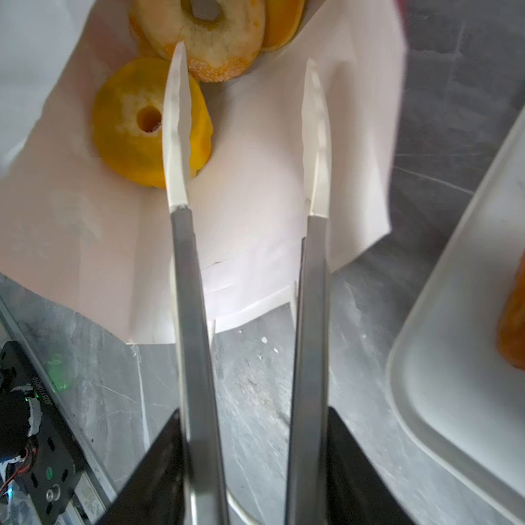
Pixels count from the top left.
Q: If the yellow donut at pixel x=127, y=136 stays put, must the gripper move to the right to align with it?
A: No
B: Yes
A: A
Q: Horizontally in the image, is the yellow donut at pixel x=127, y=136 on the left or the right of the sugared donut at pixel x=223, y=44?
A: left
B: right
A: A
Q: Ignoring left and right, is the yellow donut at pixel x=127, y=136 up or down from the sugared donut at pixel x=223, y=44 in the picture?
A: up
B: down
A: B
